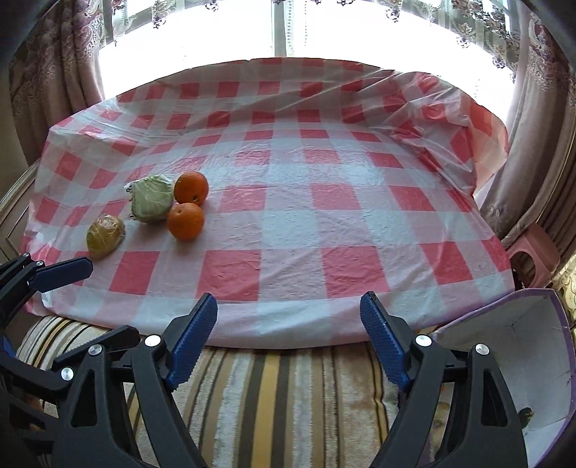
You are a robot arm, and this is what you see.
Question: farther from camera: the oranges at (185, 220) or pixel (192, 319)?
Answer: The oranges at (185, 220) is farther.

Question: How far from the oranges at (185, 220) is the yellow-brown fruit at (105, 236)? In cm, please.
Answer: They're about 12.2 centimetres apart.

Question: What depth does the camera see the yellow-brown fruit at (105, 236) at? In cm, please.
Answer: The yellow-brown fruit at (105, 236) sits about 20.1 centimetres away.

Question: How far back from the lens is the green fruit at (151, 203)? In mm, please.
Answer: About 223 millimetres.

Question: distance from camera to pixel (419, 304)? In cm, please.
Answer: Depth: 16.6 centimetres.

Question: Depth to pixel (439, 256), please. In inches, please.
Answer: Pixel (439, 256) sits about 7.9 inches away.

